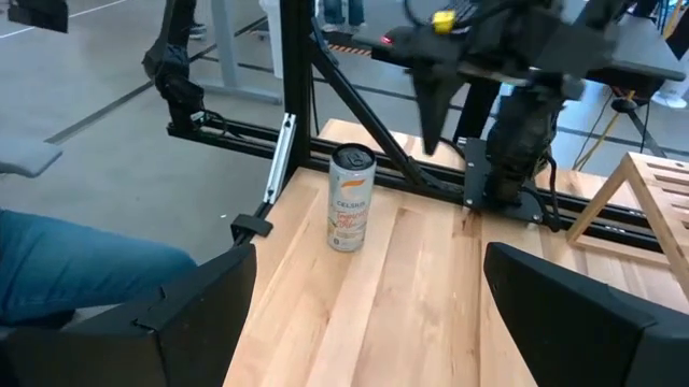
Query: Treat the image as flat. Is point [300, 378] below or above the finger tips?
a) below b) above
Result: a
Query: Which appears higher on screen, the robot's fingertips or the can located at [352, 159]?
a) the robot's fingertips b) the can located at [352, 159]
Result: b
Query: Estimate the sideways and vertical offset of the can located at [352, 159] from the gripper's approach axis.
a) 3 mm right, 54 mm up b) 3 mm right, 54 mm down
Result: b
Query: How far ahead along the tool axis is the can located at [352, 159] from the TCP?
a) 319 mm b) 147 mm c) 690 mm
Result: a
